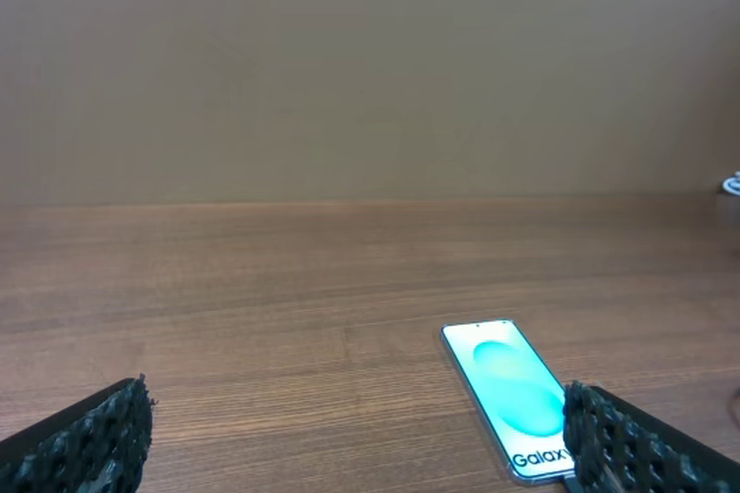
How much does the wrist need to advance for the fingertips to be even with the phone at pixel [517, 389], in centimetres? 17.7 cm.
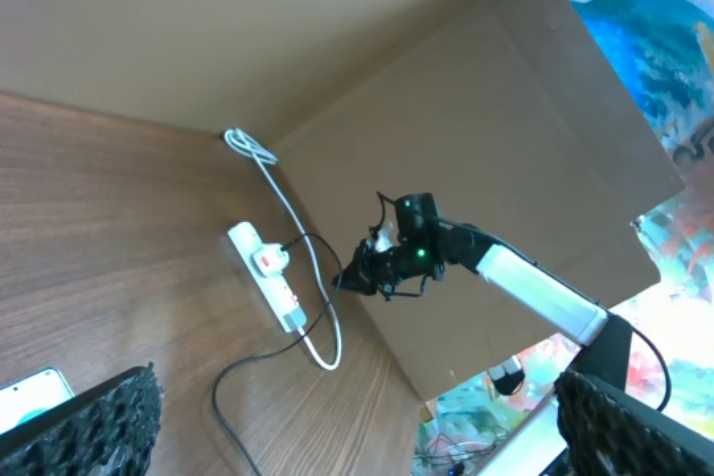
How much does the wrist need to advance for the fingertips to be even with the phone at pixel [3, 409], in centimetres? 15.0 cm.
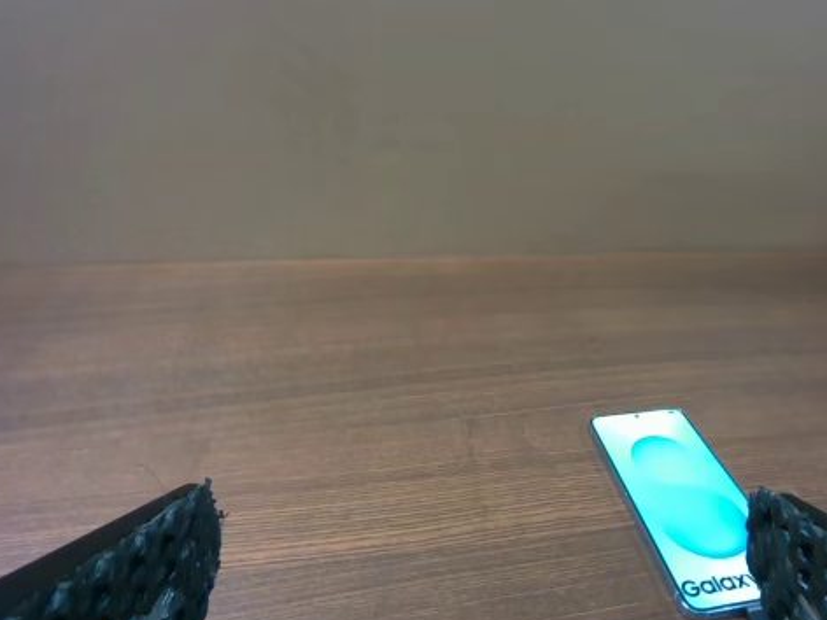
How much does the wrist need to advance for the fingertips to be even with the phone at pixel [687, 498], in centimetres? 17.7 cm.
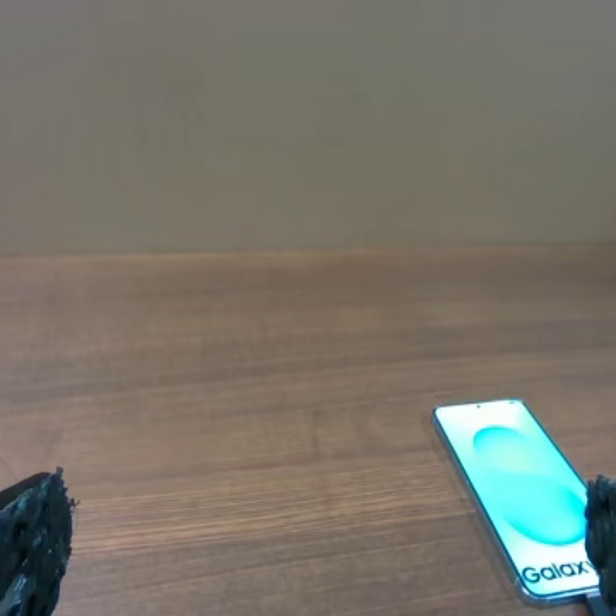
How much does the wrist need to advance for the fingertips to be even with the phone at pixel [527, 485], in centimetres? 17.9 cm.
